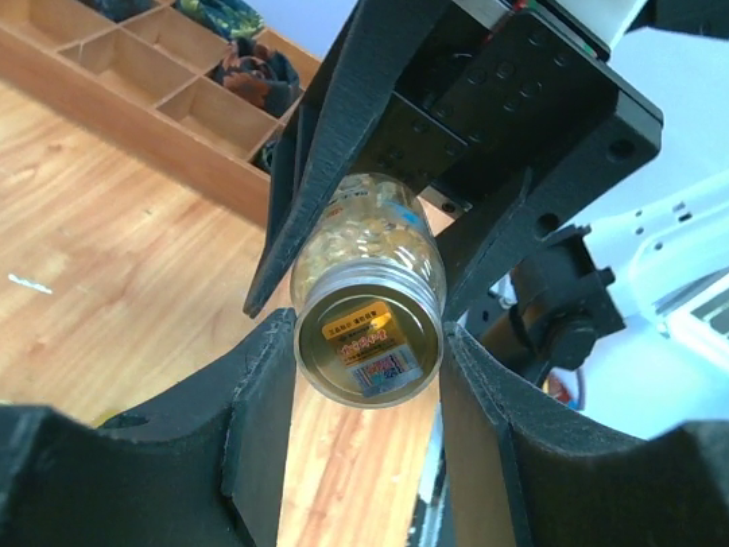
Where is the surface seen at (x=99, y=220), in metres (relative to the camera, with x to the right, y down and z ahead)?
(-0.197, -0.040, 0.391)

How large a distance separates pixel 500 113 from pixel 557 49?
28 mm

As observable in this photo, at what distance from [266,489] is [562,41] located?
0.142 m

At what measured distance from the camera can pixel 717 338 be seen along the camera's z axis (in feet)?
2.508

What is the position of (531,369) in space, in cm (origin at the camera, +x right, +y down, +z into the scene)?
(13.5, 7.8, 42.5)

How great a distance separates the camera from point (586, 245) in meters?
0.389

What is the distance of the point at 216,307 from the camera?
392 millimetres

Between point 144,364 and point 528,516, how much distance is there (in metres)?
0.321

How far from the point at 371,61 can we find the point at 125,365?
265 mm

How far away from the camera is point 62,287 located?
1.131 feet

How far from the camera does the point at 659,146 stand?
0.511 ft

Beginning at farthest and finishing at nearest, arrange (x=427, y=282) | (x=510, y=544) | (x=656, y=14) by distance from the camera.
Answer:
(x=656, y=14), (x=427, y=282), (x=510, y=544)

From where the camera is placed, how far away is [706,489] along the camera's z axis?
3.5 cm

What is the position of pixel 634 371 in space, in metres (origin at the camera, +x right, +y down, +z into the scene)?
(0.386, 0.140, 0.745)

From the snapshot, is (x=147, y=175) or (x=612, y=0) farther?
(x=147, y=175)

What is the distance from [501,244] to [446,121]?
48 mm

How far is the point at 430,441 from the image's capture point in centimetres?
40.8

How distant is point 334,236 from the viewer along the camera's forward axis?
0.521 ft

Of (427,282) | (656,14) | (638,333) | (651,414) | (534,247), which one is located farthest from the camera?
(651,414)

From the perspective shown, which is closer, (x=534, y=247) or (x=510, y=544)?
(x=510, y=544)

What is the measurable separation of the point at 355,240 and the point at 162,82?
420 mm

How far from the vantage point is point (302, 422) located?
36.6 centimetres

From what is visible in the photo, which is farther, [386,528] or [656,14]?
[386,528]
